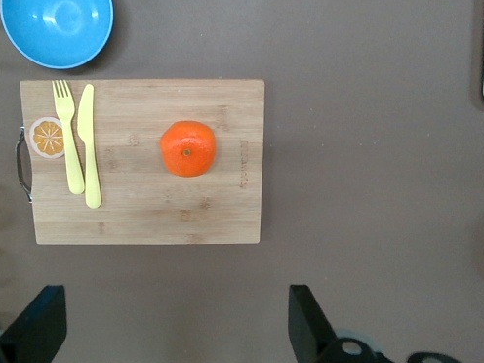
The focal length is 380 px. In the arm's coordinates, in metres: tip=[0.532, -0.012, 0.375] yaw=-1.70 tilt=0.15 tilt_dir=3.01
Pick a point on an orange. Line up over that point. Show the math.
Orange: pixel (189, 141)
Where the gripper would land: (193, 141)
Gap right in the image: about -0.005 m
Gap up in the image: about -0.002 m
Image right, in the arm's axes = (cos(yaw), sin(yaw)) = (cos(-1.70), sin(-1.70)) = (-0.129, -0.992)
Image up, in the arm's axes = (-sin(yaw), cos(yaw)) = (0.992, -0.129)
Move = gap right * image right + gap up * image up = -0.005 * (-0.129, -0.992) + (-0.002) * (0.992, -0.129) = (-0.001, 0.005) m
New position = tip + move = (0.532, -0.012) + (-0.001, 0.005) = (0.531, -0.007) m
Distance to move = sqrt((-0.001)^2 + 0.005^2) = 0.005 m
Already lined up (within 0.02 m)? 0.005 < 0.02, so yes
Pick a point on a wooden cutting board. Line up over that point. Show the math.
Wooden cutting board: pixel (152, 205)
Where the gripper would land: (193, 141)
Gap right in the image: about -0.062 m
Gap up in the image: about -0.105 m
Image right, in the arm's axes = (cos(yaw), sin(yaw)) = (cos(-1.70), sin(-1.70)) = (-0.129, -0.992)
Image up, in the arm's axes = (-sin(yaw), cos(yaw)) = (0.992, -0.129)
Move = gap right * image right + gap up * image up = -0.062 * (-0.129, -0.992) + (-0.105) * (0.992, -0.129) = (-0.096, 0.075) m
New position = tip + move = (0.532, -0.012) + (-0.096, 0.075) = (0.436, 0.063) m
Distance to move = sqrt((-0.096)^2 + 0.075^2) = 0.122 m
Already lined up (within 0.02 m)? 0.122 >= 0.02, so no
